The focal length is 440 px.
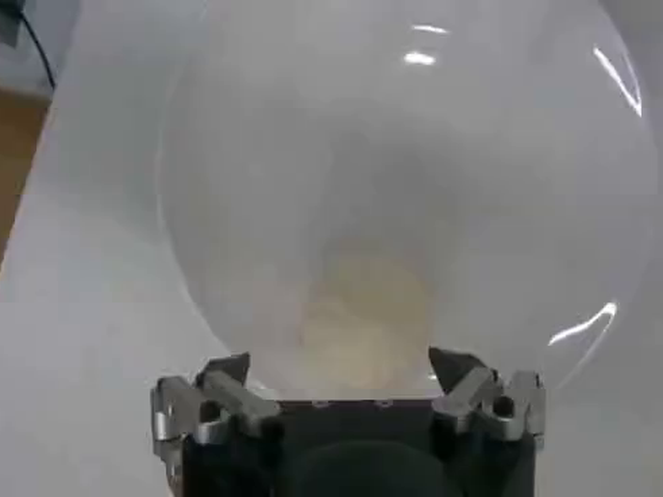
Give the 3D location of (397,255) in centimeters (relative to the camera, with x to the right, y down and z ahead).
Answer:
(4.1, 0.5, 27.8)

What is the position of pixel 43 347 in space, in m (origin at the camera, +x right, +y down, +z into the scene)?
(-0.169, 0.058, 0.252)

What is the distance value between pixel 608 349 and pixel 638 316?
31mm

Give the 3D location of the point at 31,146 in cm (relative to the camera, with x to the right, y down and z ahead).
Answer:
(-64.1, -21.8, 91.8)

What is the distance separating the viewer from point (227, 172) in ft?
0.833

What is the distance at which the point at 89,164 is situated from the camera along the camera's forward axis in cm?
25.6

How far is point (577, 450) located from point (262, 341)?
0.229 m

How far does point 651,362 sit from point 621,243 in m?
0.089

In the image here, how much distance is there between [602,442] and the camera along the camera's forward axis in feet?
0.995

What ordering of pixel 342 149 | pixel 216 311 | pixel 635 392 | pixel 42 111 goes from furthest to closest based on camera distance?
pixel 42 111, pixel 635 392, pixel 342 149, pixel 216 311

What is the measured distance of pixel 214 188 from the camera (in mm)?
251

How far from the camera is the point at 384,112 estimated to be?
278mm

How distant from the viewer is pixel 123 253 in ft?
0.849

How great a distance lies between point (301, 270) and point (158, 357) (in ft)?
0.330

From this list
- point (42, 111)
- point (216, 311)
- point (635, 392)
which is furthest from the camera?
point (42, 111)

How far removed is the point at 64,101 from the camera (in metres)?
0.255

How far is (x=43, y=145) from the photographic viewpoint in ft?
0.832

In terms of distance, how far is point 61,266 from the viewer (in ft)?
0.833

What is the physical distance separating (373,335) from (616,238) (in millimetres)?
178

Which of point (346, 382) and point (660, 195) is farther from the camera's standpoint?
point (660, 195)

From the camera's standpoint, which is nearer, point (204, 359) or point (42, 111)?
point (204, 359)

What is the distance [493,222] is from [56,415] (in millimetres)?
294
